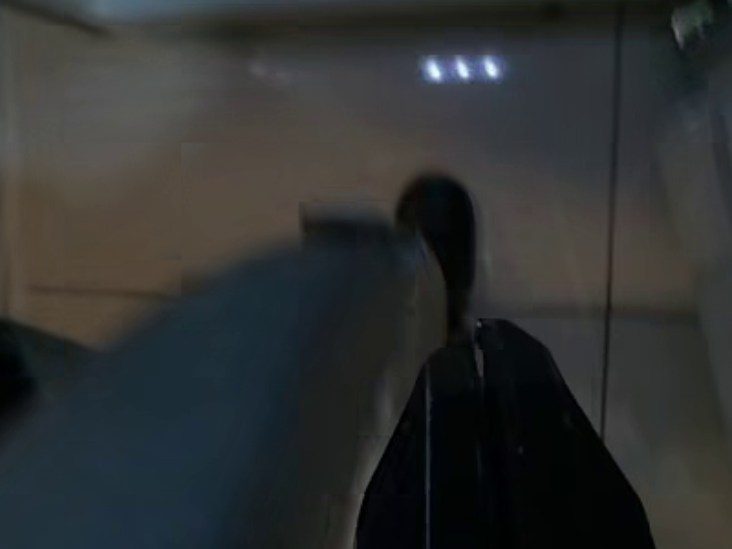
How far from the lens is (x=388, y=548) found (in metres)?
0.072

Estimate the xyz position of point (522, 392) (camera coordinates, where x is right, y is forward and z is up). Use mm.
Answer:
(18, 85, -13)

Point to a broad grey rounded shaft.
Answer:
(141, 469)

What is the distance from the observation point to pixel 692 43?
54.6 centimetres

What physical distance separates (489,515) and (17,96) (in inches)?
30.24

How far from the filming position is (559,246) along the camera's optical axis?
2.070 feet

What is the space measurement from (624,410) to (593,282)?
114 mm

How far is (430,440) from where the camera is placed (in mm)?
81

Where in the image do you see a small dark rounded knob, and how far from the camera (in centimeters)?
(441, 220), 63.4 centimeters

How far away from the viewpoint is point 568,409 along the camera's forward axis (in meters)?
0.082

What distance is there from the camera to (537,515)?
0.233 feet

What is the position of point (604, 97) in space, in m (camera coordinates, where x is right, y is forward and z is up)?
(0.203, 0.611, 0.150)

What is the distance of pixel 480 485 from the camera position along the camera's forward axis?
7.7 cm

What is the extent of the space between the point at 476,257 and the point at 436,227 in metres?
0.048

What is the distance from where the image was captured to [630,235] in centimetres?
61.8
